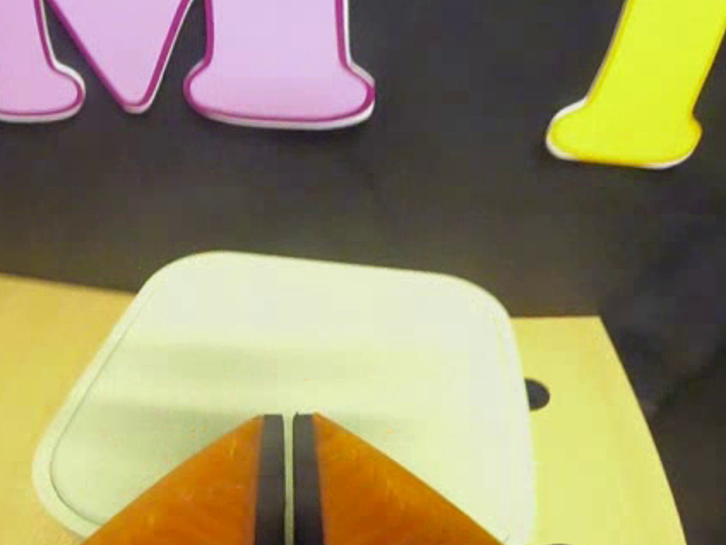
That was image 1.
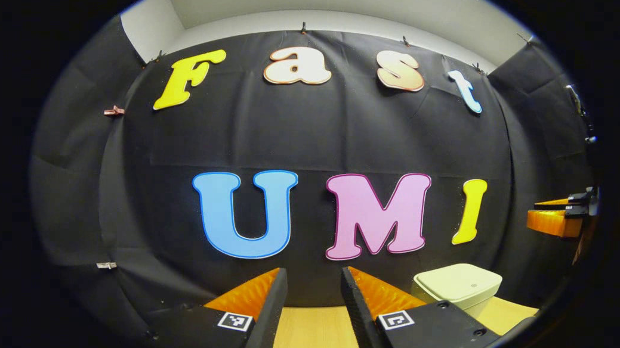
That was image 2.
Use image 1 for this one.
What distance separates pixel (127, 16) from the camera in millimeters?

Roughly 328 mm.

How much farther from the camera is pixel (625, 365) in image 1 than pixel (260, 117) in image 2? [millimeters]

166 mm.

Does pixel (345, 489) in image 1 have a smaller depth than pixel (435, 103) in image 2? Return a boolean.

True

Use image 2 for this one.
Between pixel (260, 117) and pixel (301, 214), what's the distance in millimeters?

Roughly 370 mm.

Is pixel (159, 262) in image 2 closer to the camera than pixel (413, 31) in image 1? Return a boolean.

False

